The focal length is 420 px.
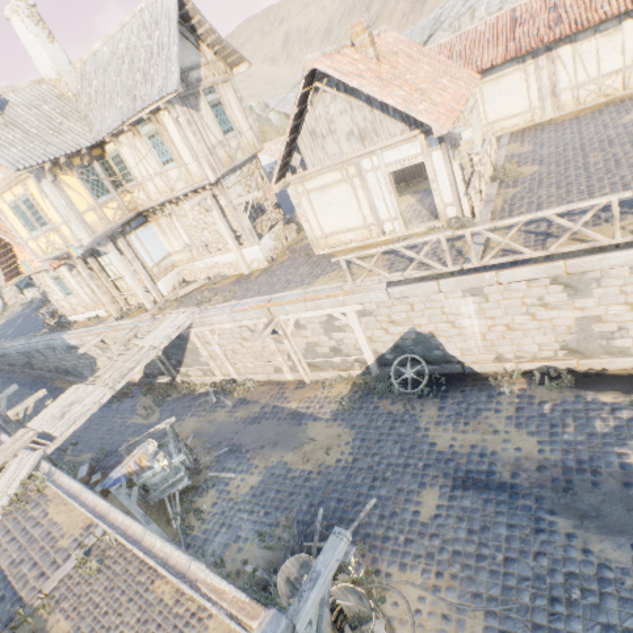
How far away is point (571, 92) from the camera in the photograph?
18336mm

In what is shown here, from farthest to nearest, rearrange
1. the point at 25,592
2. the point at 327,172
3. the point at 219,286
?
the point at 219,286 > the point at 327,172 > the point at 25,592

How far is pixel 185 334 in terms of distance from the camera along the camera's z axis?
1707cm

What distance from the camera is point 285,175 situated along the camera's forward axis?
49.6 ft

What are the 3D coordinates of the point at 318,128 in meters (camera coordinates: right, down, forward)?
(0.04, -6.01, 13.75)

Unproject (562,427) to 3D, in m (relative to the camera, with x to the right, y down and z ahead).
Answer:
(5.77, 2.62, 9.94)

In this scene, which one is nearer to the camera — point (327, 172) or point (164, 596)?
point (164, 596)

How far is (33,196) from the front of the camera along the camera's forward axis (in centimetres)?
1574

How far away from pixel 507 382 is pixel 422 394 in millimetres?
2364

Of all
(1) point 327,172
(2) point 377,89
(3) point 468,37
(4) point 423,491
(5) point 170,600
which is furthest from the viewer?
(3) point 468,37

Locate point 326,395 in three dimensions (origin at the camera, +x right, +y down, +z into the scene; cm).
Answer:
(33, 277, 1444)

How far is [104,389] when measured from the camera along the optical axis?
13.4 metres

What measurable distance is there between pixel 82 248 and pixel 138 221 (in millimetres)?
3162

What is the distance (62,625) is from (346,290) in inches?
388

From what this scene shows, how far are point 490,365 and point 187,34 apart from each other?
51.8 feet

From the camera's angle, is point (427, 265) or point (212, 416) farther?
point (212, 416)

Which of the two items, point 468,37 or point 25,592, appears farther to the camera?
point 468,37

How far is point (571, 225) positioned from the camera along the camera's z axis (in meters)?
9.44

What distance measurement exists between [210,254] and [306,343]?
7339 mm

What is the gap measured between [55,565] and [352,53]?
51.3 ft

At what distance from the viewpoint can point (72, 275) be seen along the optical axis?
21292 millimetres

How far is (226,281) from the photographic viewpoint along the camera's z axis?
1862 cm

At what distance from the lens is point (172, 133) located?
15.5 m
